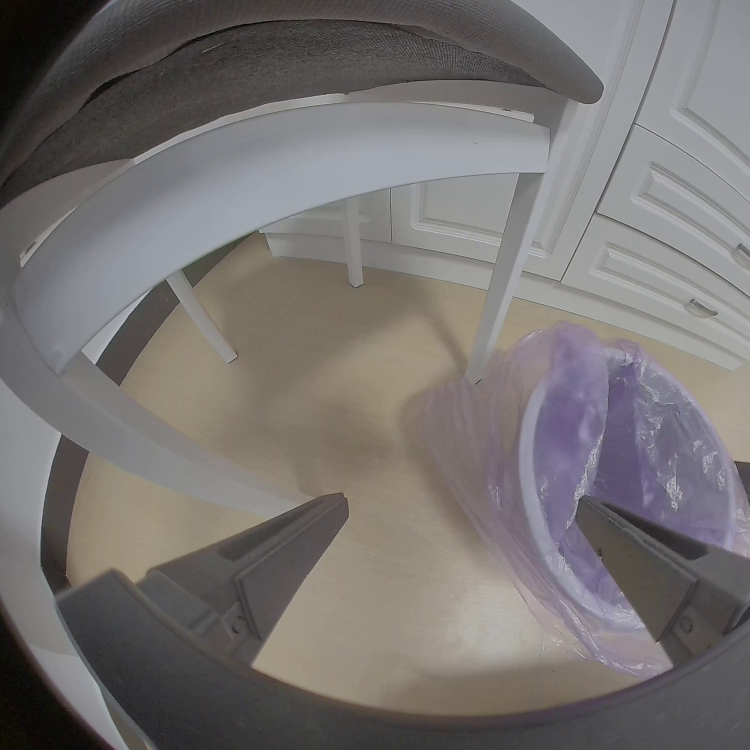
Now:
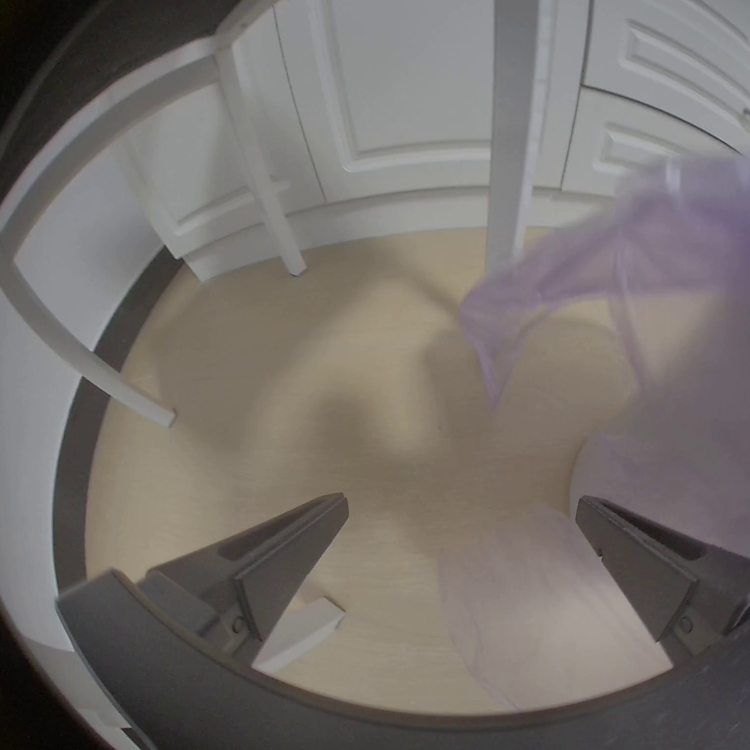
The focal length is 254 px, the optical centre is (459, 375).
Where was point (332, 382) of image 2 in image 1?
[364, 373]
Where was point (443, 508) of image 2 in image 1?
[409, 466]
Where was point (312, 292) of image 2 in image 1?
[364, 305]
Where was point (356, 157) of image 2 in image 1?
[422, 220]
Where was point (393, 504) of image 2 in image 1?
[381, 456]
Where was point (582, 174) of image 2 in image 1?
[579, 276]
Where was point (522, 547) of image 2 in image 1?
[447, 504]
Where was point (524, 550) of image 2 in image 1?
[448, 505]
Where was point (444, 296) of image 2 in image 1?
[452, 340]
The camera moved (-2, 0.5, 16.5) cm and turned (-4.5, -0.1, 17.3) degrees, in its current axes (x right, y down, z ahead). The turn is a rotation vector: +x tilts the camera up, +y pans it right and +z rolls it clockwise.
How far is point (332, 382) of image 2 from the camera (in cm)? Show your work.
Same point in image 1: (364, 373)
Lens distortion: too large to triangulate
Estimated depth ≈ 28.1 cm
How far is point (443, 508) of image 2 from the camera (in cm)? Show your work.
Same point in image 1: (409, 466)
Lens distortion: too large to triangulate
Estimated depth ≈ 21.2 cm
